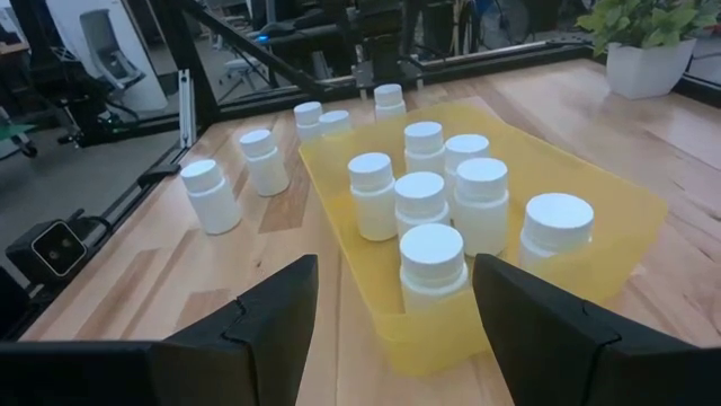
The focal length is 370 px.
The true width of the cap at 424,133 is 0.033 meters.
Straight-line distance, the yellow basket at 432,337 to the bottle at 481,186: 0.112 meters.
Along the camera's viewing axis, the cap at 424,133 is 0.330 meters out.
